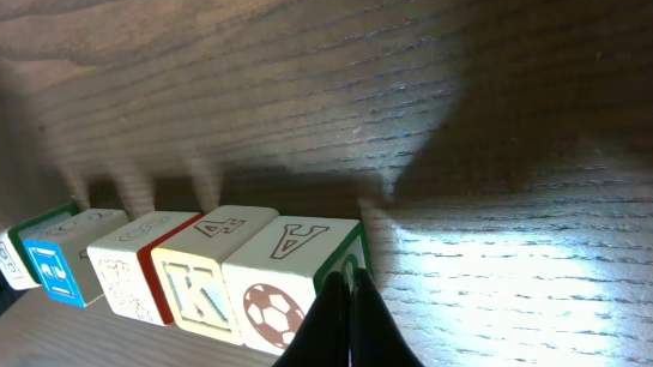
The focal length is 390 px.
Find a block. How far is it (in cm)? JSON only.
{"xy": [189, 257], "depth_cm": 11.1}
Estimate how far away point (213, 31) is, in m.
0.117
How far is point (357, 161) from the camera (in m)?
0.109
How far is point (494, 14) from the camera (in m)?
0.082
